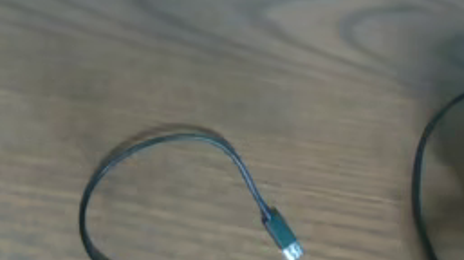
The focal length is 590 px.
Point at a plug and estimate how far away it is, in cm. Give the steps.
Position in the image: (278, 228)
Edge pixels: (269, 214), (297, 258)
Span in pixels = √((297 − 269)² + (258 − 214)²) = 52 px
True span ≈ 4.2 cm
Depth = focal length × true span ÷ span in pixels = 590 × 4.2 ÷ 52 = 47.7 cm
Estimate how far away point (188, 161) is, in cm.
46.8
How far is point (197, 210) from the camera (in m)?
0.46
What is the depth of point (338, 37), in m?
0.54
